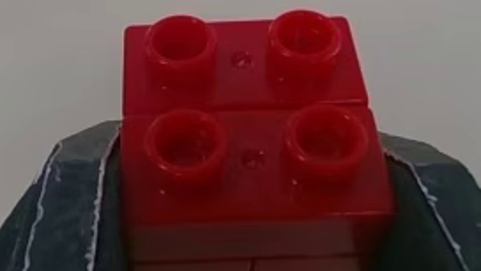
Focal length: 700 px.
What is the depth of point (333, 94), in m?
0.085
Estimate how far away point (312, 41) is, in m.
0.088
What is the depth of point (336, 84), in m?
0.086
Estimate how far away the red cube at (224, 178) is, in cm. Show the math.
Actual span: about 2.9 cm
Edge pixels: (123, 183), (388, 171)
Span in pixels = sqrt((388 - 123)^2 + (183 - 171)^2) = 265 px
Distance from the camera = focal length * actual span / span in pixels = 700 * 2.9 / 265 = 7.7 cm
